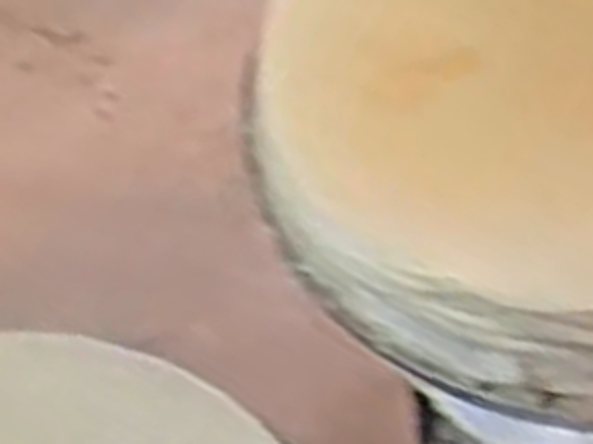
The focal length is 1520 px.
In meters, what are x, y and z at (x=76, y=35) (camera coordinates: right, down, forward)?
(-0.352, -0.300, 2.468)

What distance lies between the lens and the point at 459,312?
760mm

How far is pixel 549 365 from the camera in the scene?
2.494ft

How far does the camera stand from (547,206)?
2.501 ft

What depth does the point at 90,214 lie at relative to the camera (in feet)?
6.96

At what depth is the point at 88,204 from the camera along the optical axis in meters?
2.12

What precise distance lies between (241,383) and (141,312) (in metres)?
0.20

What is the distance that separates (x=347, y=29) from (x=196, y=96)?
1588mm

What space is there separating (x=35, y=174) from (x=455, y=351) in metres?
1.46

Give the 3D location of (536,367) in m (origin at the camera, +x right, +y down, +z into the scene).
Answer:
(0.121, 0.074, 0.763)

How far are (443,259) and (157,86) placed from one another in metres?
1.74

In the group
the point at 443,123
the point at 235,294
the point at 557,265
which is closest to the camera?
the point at 557,265

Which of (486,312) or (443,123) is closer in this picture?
(486,312)

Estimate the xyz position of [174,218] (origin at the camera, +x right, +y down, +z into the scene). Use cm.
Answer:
(-15.8, -0.5, 200.2)

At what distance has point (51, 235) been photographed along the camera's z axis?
216.3 cm

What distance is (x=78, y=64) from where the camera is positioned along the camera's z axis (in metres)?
2.44

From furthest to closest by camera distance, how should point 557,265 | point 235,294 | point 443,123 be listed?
point 235,294 → point 443,123 → point 557,265

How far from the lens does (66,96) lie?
232.0 centimetres

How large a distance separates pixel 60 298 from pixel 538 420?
144.9cm

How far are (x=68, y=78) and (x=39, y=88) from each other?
4.89 inches

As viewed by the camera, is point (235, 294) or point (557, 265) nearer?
point (557, 265)

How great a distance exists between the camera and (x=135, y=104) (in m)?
2.35
